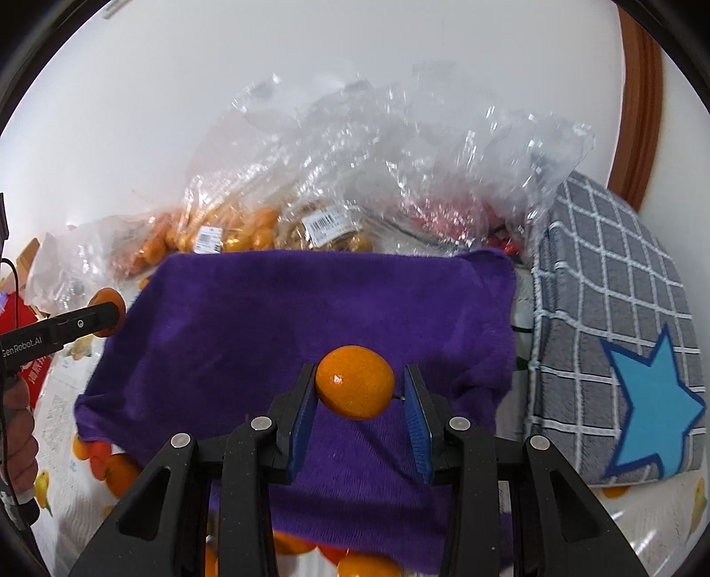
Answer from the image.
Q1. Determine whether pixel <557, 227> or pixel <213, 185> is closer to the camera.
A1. Pixel <557, 227>.

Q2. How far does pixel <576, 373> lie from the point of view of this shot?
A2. 15.1 cm.

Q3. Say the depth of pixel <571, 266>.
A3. 17.8 cm.

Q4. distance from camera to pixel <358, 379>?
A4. 10.5 cm.

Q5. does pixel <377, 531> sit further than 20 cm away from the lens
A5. No.

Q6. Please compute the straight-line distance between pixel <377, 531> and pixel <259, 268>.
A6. 23.6 cm.

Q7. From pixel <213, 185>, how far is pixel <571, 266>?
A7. 41.6 cm.

